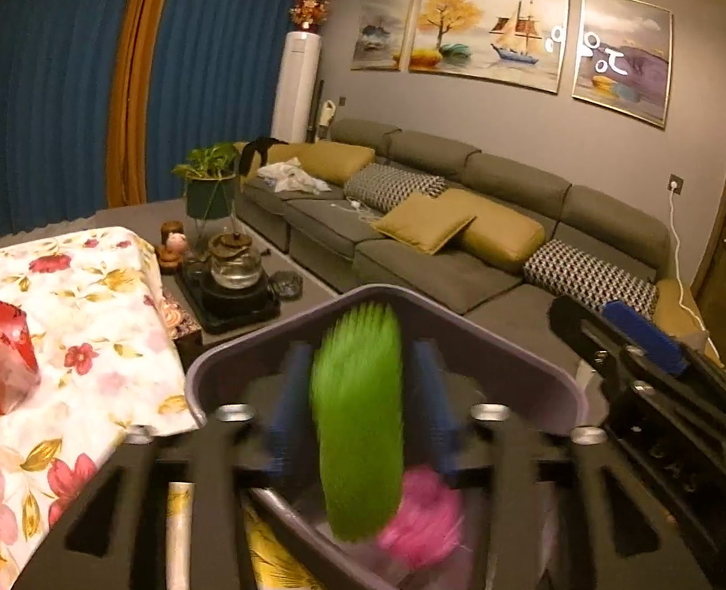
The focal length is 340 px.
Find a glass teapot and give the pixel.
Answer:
(235,265)

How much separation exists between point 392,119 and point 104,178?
246.8 cm

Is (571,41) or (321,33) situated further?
(321,33)

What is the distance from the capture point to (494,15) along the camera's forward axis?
1528 millimetres

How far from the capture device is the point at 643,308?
104.3 cm

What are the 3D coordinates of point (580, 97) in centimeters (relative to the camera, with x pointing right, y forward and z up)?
(125.9, 138.6, 110.5)

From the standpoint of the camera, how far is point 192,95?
226.4 cm

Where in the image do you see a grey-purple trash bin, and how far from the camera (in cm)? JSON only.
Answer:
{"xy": [384, 298], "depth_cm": 32.4}

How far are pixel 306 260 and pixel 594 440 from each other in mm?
1912

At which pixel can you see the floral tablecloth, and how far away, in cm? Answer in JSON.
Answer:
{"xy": [91, 314], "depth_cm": 27.0}

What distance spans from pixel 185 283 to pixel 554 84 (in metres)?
2.126

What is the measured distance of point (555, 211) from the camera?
1.570m

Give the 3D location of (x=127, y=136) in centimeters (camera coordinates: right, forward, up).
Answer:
(-195.0, 204.7, 125.9)

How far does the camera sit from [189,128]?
2397mm

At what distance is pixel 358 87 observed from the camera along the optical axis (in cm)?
255.5

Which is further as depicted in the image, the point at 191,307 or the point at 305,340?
the point at 191,307

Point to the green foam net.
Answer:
(359,431)

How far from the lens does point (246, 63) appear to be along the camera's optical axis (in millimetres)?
2421

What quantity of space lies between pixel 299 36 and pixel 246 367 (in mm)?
3241

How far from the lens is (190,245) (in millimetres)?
1134

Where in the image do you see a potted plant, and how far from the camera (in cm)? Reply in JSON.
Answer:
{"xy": [210, 182], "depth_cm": 101.0}

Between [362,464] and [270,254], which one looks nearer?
[362,464]
